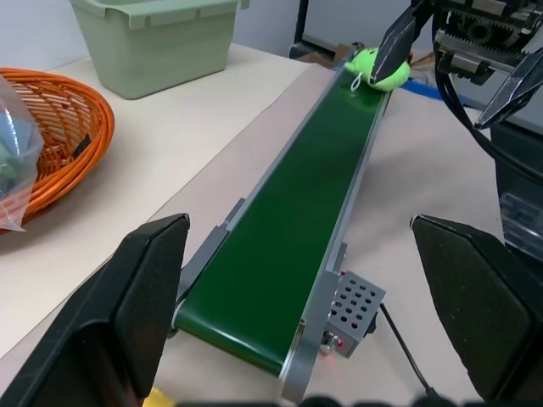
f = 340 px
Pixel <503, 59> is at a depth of 190mm.
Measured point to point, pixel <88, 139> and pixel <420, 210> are 403mm apart.
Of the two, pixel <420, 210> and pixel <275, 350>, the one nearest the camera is pixel <275, 350>.
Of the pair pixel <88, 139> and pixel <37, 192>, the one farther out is pixel <88, 139>.
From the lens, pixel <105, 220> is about 356mm away.
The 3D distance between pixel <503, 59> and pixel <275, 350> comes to 218mm.
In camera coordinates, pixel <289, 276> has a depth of 248mm.
